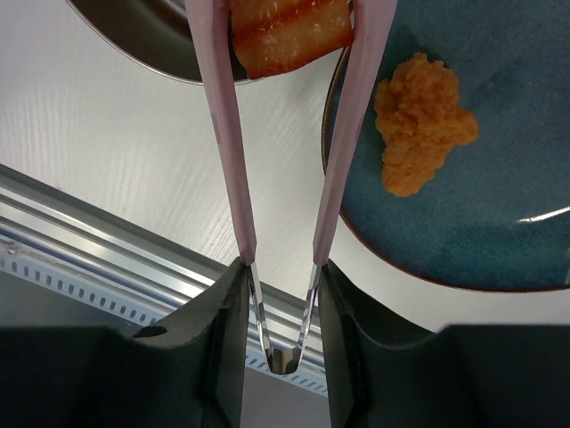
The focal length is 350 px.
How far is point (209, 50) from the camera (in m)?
0.086
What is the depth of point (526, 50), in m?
0.149
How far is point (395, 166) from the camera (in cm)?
17.2
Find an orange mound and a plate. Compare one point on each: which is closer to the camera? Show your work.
Orange mound: pixel (420, 120), depth ≈ 13.4 cm
Plate: pixel (485, 226), depth ≈ 20.9 cm
Depths: 13.4 < 20.9
Closer: orange mound
